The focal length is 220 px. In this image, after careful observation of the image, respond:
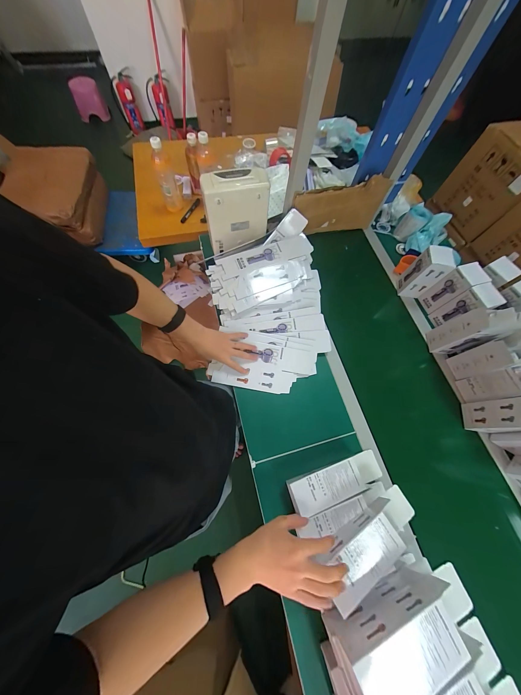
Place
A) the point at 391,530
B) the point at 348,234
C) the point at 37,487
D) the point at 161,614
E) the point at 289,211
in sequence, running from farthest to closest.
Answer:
the point at 348,234, the point at 289,211, the point at 391,530, the point at 161,614, the point at 37,487

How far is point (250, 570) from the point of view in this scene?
36.6 cm

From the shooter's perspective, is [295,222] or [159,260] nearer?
[295,222]

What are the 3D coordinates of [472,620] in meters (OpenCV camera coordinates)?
(0.366, 0.471, 0.387)

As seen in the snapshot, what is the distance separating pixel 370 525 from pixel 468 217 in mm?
1549

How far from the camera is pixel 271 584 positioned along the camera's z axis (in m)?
0.369

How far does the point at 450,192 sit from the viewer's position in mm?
1225

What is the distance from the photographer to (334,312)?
3.245 feet

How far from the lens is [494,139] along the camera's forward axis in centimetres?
100.0

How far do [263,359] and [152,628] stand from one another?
0.516 m

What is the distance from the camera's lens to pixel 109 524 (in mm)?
247

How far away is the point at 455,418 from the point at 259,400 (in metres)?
0.618

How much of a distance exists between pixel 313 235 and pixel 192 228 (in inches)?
18.59

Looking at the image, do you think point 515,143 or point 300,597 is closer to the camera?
point 300,597

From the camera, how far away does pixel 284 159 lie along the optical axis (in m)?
0.818

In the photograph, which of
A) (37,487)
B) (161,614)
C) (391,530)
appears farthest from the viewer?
(391,530)

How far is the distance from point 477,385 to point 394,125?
2.472ft

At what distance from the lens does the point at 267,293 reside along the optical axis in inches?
26.51

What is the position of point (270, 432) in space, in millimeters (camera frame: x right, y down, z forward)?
(29, 232, 614)

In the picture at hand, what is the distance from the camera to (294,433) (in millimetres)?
613

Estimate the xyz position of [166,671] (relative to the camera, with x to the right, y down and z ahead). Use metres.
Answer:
(-0.303, 1.045, 0.723)

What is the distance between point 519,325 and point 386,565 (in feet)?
1.964
